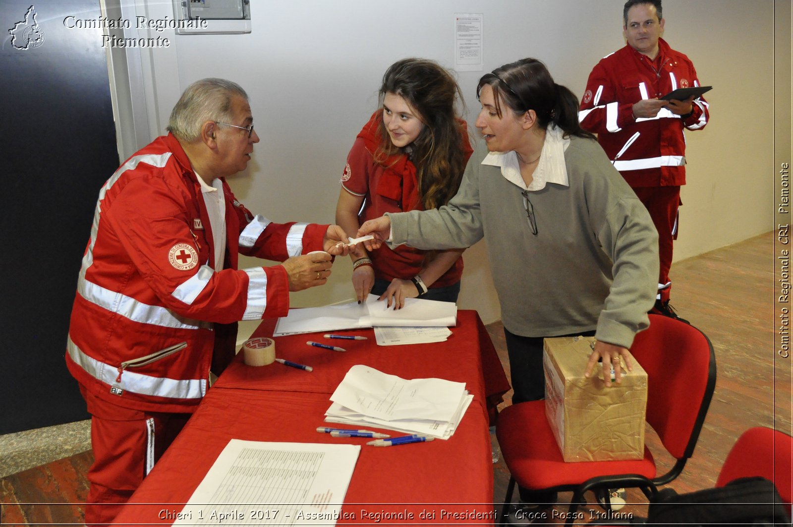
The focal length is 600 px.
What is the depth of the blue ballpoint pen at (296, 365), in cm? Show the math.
Edge pixels: (275, 359), (312, 370)
True span parallel to the image plane ~ 12.0 cm
Apparent span = sqrt((312 - 275)**2 + (370 - 359)**2) = 39 px
Depth = focal length * true span / apparent span = 600 * 12.0 / 39 = 184.6 cm
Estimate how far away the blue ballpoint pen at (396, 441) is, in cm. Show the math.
Edge pixels: (367, 445), (432, 437)
True span parallel to the image plane ~ 15.8 cm
Apparent span = sqrt((432 - 367)**2 + (445 - 437)**2) = 65 px
Depth = focal length * true span / apparent span = 600 * 15.8 / 65 = 145.8 cm
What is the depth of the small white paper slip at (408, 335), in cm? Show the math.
Edge pixels: (375, 334), (451, 334)
True span parallel to the image plane ~ 26.1 cm
Apparent span = 451 - 375 = 76 px
Depth = focal length * true span / apparent span = 600 * 26.1 / 76 = 206.1 cm
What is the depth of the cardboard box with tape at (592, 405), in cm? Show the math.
Edge pixels: (592, 337), (592, 461)
True span parallel to the image plane ~ 34.9 cm
Apparent span = 461 - 337 = 124 px
Depth = focal length * true span / apparent span = 600 * 34.9 / 124 = 168.9 cm
